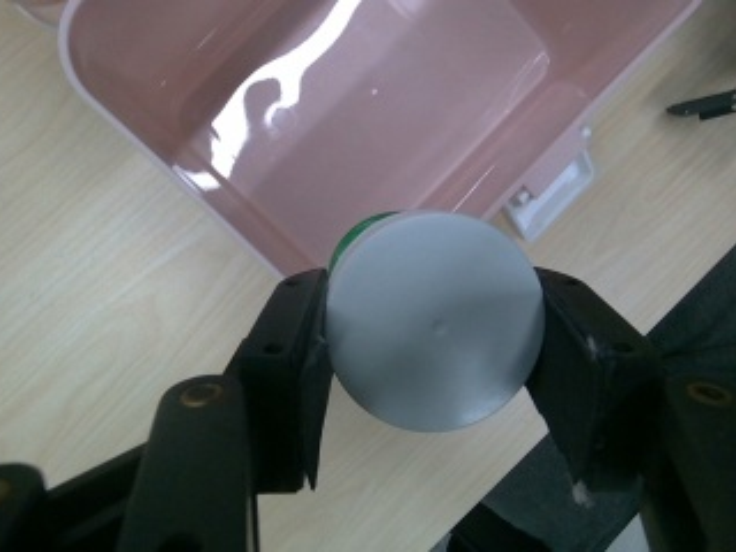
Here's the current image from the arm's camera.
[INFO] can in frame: true
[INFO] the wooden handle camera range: no wooden handle visible
